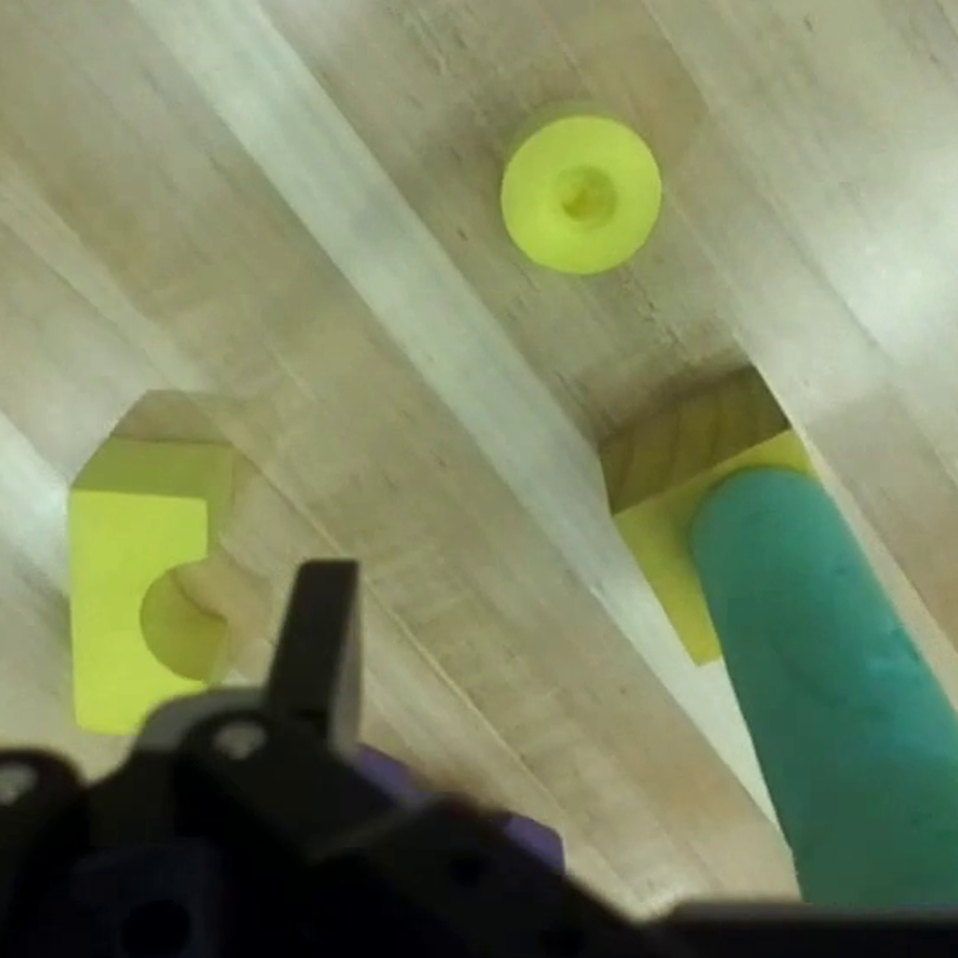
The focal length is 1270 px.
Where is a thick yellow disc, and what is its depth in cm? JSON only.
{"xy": [582, 181], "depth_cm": 30.5}
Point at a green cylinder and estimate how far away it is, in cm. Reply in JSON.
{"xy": [898, 816], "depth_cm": 19.8}
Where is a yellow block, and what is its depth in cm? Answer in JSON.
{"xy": [721, 435], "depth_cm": 32.6}
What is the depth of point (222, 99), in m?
0.33
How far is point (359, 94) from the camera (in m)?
0.33
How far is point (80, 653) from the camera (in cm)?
35.1
